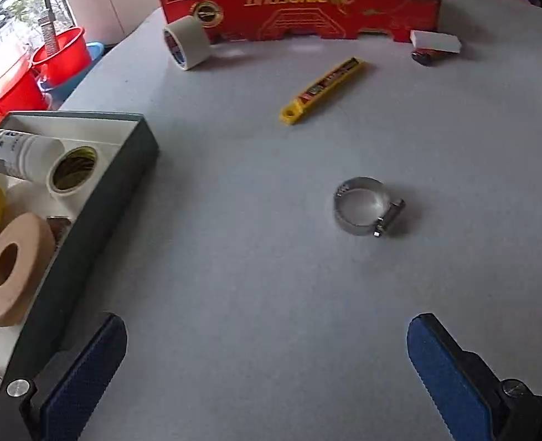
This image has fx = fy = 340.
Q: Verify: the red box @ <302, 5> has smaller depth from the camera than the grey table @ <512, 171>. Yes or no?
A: no
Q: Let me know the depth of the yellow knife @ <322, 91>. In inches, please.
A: around 10.2 in
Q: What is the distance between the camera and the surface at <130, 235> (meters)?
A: around 0.220 m
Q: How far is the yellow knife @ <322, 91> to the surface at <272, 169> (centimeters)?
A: around 8.4 cm
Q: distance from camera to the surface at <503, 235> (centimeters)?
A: around 18.5 cm
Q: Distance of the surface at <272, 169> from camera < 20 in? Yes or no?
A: yes
